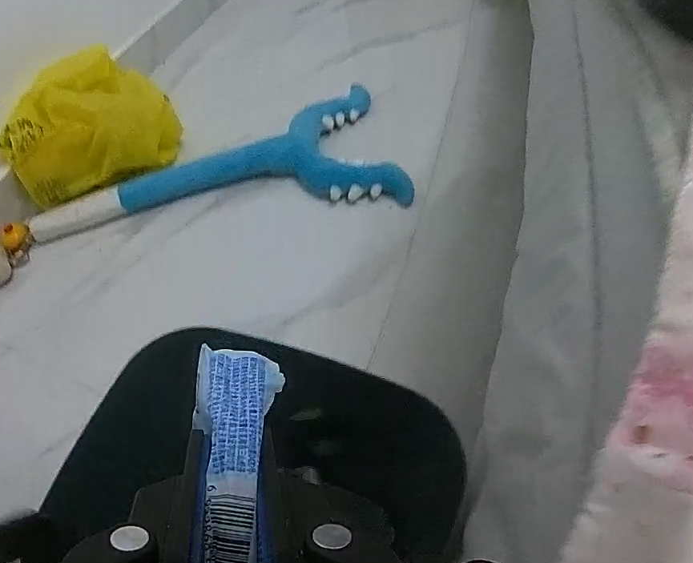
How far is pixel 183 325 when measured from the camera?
634 mm

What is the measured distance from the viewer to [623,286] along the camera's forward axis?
0.545ft

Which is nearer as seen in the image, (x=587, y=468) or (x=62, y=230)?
(x=587, y=468)

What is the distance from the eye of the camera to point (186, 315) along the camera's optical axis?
64.2cm

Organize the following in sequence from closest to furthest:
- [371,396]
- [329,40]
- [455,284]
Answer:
[371,396]
[455,284]
[329,40]

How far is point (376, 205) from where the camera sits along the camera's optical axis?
0.730 meters

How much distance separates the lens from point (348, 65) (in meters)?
0.962

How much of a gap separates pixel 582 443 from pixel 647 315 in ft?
0.156

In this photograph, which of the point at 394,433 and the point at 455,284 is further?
the point at 455,284

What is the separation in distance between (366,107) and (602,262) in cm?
72.1

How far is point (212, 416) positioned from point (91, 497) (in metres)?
0.240

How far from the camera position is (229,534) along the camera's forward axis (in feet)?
0.287

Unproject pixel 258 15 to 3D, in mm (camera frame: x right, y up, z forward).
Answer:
(-195, 707, 1157)

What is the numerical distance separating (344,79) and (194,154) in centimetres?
33.9

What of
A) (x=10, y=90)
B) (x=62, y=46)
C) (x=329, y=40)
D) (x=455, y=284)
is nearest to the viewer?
(x=455, y=284)

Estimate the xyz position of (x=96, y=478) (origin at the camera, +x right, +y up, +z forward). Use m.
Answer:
(-0.159, -0.130, 0.274)

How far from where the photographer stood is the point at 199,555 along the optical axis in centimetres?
7.0

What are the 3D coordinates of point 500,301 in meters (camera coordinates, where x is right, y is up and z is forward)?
(0.203, -0.023, 0.623)

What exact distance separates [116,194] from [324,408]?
1.888 feet

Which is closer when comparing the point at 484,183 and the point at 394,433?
the point at 394,433

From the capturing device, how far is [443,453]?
265 mm

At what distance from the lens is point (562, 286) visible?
0.222 meters

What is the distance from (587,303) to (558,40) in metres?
0.335
